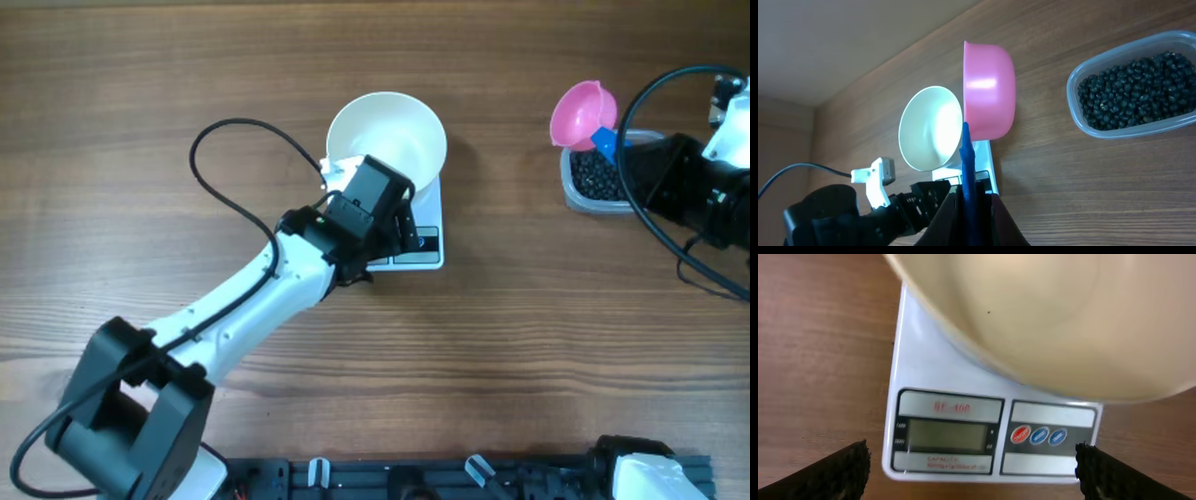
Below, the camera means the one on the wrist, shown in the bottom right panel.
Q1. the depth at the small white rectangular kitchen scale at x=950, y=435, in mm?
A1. Approximately 145 millimeters.

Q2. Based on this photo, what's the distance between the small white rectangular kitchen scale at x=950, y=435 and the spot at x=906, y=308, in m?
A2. 0.084 meters

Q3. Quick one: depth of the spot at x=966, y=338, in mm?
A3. Somewhere near 60 millimeters.

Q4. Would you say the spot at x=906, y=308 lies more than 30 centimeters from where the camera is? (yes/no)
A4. no

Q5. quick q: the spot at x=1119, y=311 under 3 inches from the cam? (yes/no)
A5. no

